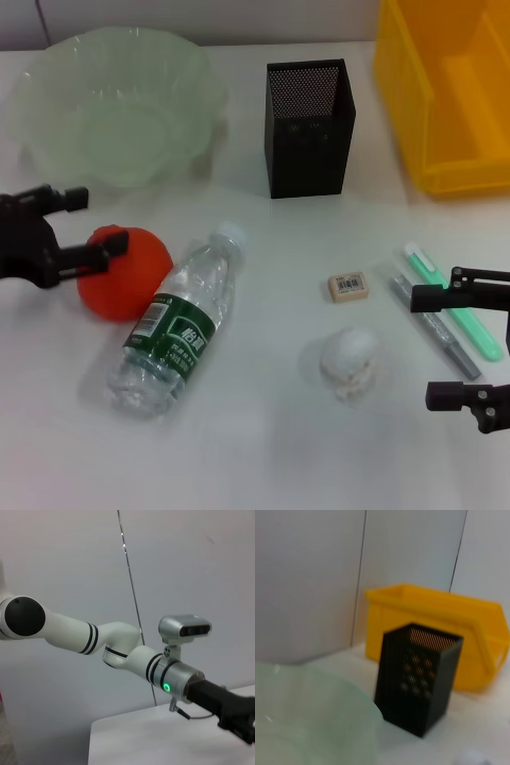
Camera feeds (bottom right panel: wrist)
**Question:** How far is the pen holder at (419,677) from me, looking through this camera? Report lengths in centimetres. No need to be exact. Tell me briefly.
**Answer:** In camera coordinates, the pen holder at (419,677) has a depth of 35 centimetres.

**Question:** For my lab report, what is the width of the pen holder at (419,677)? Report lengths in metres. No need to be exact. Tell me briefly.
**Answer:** The estimated width of the pen holder at (419,677) is 0.09 metres.

